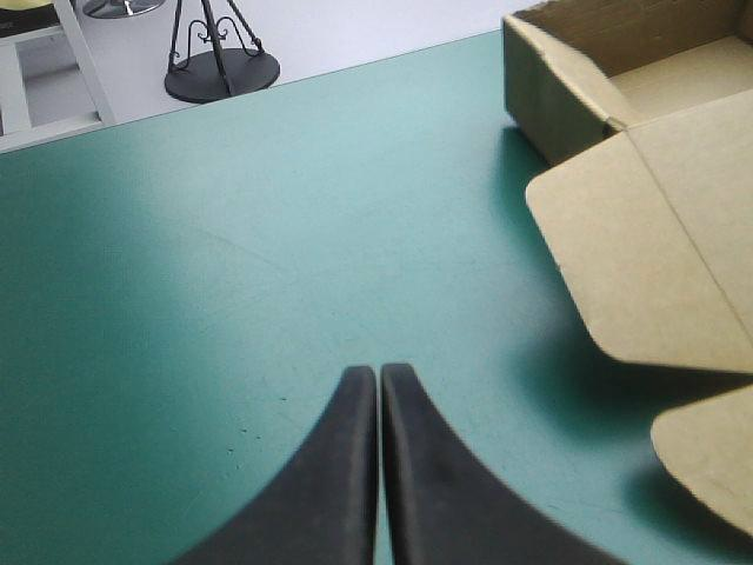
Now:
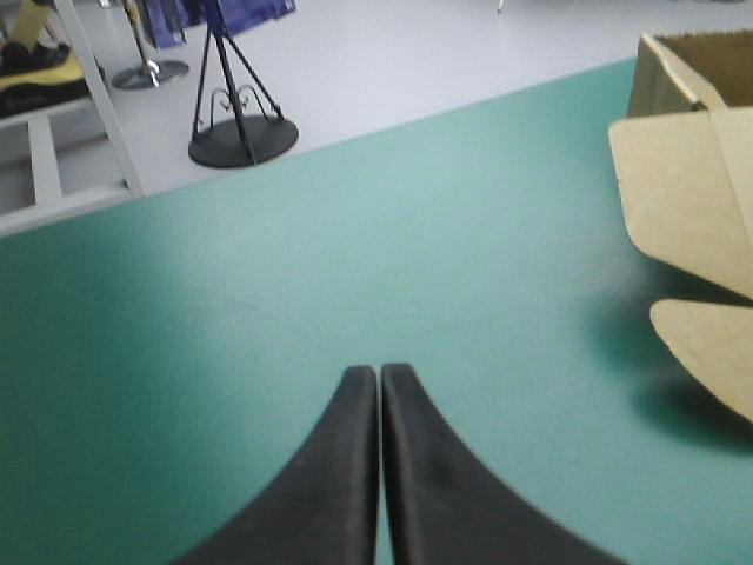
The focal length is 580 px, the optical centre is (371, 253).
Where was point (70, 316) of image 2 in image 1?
[36, 246]
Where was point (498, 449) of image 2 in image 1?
[474, 384]
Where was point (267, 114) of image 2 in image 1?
[247, 48]
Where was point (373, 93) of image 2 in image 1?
[358, 29]
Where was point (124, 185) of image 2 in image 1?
[96, 118]
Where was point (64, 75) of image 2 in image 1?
[31, 2]
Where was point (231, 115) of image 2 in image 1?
[209, 48]
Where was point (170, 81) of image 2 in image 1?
[145, 12]
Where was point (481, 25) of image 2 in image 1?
out of view
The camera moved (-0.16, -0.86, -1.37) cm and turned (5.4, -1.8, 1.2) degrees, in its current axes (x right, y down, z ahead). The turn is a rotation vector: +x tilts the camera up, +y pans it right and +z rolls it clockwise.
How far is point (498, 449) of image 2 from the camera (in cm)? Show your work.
In image 1: (474, 384)
Lens distortion: small
Without the rotation = (474, 384) rotated by (-5.4, 1.8, -1.2) degrees = (499, 441)
Parallax in y = 441 - 449 = -8 px, too small to triangulate
Depth by eye ≈ 37.0 cm
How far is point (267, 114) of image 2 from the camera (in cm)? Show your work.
In image 1: (247, 48)
Lens distortion: small
Without the rotation = (247, 48) rotated by (-5.4, 1.8, -1.2) degrees = (266, 111)
Parallax in y = 111 - 114 = -3 px, too small to triangulate
Depth by eye ≈ 300.2 cm
